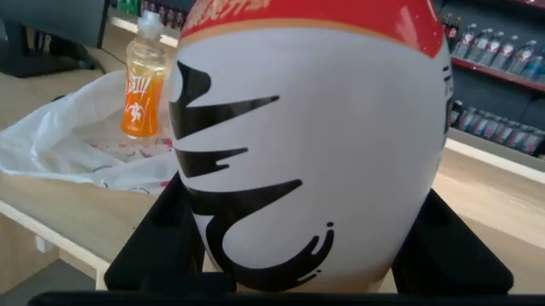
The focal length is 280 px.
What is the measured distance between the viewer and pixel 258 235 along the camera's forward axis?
0.225 ft

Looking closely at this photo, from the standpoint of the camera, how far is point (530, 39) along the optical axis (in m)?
1.503

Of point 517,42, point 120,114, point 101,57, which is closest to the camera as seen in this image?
point 120,114

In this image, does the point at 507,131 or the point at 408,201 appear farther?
the point at 507,131

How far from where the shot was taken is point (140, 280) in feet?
0.213

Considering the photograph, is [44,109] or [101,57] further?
[101,57]

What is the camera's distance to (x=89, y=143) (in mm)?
477

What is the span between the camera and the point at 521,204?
58.4 cm

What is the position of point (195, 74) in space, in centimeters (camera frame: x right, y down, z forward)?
(-1.6, -1.7, 6.1)

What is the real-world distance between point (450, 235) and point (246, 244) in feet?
0.179

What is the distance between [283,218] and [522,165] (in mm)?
611

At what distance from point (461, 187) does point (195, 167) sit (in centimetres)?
70.3

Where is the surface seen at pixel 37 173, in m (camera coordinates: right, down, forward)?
(-0.291, 0.024, 0.349)

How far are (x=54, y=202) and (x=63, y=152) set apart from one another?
0.101 m

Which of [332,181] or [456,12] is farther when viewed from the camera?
[456,12]

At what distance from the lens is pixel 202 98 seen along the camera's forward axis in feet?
0.199

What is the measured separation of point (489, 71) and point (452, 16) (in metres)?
0.371

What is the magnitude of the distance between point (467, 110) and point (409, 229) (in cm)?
198.9

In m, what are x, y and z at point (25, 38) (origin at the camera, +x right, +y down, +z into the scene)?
(-0.618, -0.293, 0.707)

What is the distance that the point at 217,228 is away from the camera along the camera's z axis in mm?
73

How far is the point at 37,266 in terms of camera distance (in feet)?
3.703

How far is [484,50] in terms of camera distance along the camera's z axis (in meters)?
1.566

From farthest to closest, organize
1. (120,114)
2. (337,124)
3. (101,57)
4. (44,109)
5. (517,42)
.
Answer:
(517,42), (101,57), (120,114), (44,109), (337,124)
